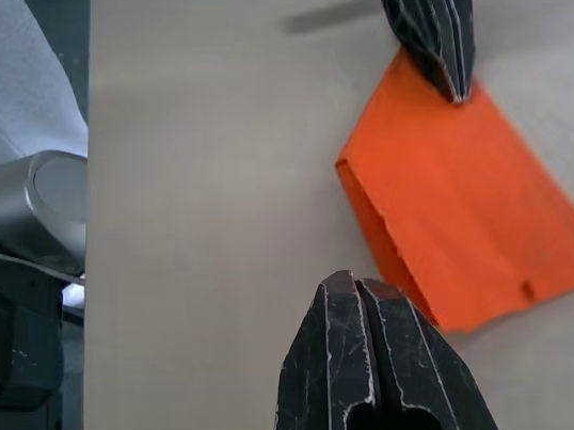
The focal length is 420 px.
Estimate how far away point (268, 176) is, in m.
0.16
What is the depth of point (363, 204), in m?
0.15
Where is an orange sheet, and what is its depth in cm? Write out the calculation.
Location: (467, 223)
Endpoints: (370, 101), (529, 305)
Size in pixels = √((529 - 370)² + (305 - 101)²) = 259 px
Real size ≈ 10.0 cm
Depth = focal length × real size / size in pixels = 420 × 10.0 / 259 = 16.2 cm
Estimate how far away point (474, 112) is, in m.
0.17
